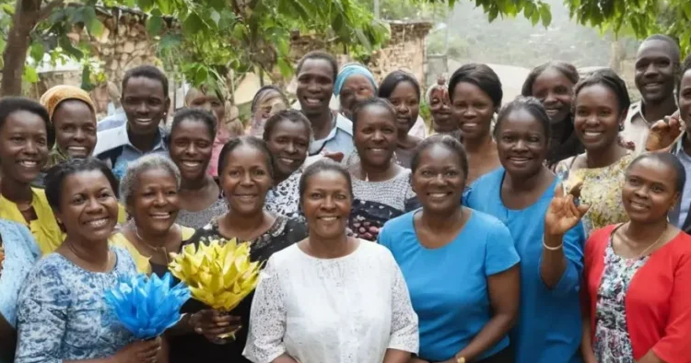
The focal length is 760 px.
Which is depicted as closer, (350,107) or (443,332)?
(443,332)

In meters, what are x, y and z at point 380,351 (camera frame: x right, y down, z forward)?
(0.14, 0.67, 3.00)

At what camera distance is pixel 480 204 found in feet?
11.8

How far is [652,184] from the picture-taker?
3.12 m

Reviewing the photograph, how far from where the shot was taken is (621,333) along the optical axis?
3.16 metres

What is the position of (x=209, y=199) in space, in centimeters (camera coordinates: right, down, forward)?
(-72, 9, 401)

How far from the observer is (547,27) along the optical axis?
4.39 meters

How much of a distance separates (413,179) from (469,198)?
420mm

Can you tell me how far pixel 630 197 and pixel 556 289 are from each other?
512mm

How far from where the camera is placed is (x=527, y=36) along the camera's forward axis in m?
56.5

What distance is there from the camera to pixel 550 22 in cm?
433

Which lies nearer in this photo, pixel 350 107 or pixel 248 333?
pixel 248 333

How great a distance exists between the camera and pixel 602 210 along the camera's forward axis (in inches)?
141

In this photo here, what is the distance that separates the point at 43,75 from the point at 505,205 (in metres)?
7.89

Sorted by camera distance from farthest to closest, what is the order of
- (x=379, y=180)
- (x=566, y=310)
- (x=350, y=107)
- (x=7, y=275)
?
1. (x=350, y=107)
2. (x=379, y=180)
3. (x=566, y=310)
4. (x=7, y=275)

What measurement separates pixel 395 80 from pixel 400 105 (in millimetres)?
184

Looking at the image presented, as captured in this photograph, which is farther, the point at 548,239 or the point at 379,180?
the point at 379,180

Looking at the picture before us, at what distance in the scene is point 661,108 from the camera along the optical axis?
443cm

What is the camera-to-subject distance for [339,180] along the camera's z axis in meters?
3.14

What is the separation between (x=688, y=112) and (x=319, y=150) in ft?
7.34

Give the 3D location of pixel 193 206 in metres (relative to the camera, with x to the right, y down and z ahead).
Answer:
(-0.79, 0.13, 3.96)

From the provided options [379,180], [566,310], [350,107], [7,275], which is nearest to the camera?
[7,275]

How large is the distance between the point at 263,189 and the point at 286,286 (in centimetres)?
59
